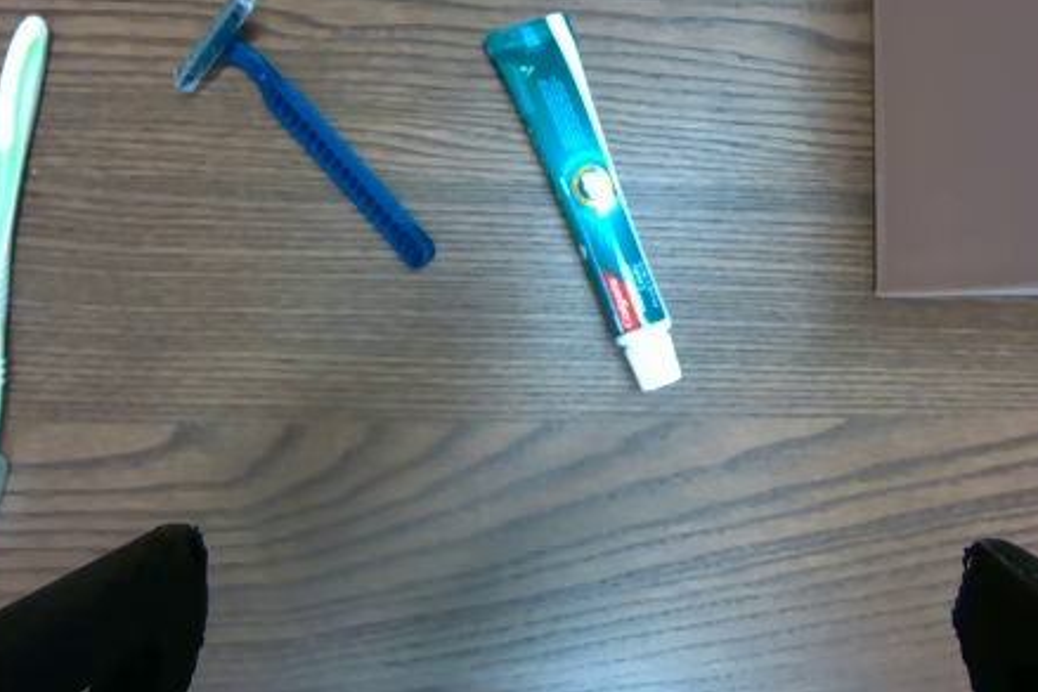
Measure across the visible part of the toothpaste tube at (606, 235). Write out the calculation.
True size ≈ 14.4 cm
Edge pixels: (523, 25), (666, 383)
Size in the image = √((666 − 523)² + (383 − 25)²) = 386 px
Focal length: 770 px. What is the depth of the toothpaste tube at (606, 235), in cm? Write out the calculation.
Distance = focal length × true size / size in the image = 770 × 14.4 / 386 = 28.7 cm
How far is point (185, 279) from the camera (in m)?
0.278
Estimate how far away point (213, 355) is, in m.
0.278
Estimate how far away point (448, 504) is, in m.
0.286
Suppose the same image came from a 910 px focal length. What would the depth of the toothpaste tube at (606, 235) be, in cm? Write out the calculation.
Distance = focal length × true size / size in the image = 910 × 14.4 / 386 = 33.9 cm
